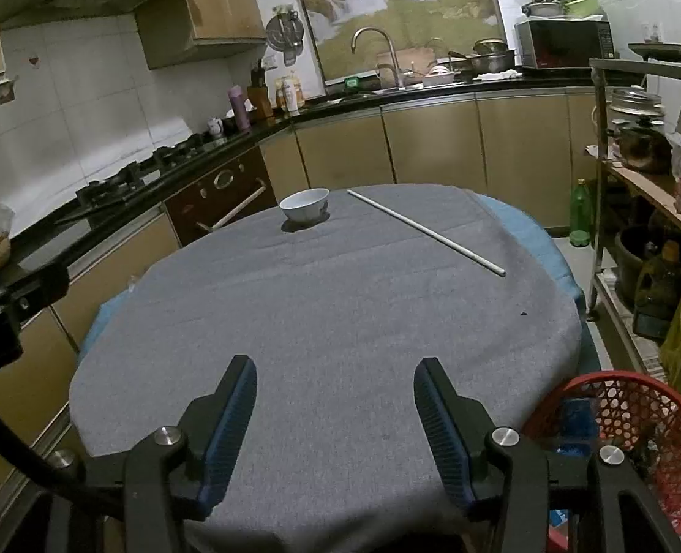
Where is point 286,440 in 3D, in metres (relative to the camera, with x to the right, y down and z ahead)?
(-0.054, 0.167, 0.356)

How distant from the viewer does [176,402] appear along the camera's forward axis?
432mm

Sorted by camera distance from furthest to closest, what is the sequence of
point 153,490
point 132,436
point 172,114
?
point 172,114, point 132,436, point 153,490

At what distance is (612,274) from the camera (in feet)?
3.33

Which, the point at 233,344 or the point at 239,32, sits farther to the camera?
the point at 239,32

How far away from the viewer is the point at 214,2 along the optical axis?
55.90 inches

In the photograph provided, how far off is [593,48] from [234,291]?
1.85 metres

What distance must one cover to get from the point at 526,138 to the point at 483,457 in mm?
1689

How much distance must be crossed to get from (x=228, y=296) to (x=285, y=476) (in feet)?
1.25

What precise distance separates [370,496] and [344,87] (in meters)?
2.21

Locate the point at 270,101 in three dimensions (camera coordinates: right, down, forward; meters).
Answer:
(-0.433, -1.093, 2.152)

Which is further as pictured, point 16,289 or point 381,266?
point 381,266

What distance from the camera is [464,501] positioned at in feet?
0.22

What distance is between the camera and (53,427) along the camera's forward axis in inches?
21.39

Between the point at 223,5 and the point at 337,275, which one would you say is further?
the point at 223,5

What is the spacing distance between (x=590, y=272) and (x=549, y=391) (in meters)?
1.33

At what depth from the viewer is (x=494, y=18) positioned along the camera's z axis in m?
1.62

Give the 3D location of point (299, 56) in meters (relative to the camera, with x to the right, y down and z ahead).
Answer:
(-0.244, -1.323, 1.982)

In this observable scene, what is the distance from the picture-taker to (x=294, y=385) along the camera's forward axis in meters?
0.42

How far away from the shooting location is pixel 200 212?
1046 millimetres

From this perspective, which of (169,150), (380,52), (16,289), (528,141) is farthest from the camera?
(380,52)

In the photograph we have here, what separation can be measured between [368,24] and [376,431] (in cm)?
219.3

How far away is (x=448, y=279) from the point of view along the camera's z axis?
53.0 centimetres
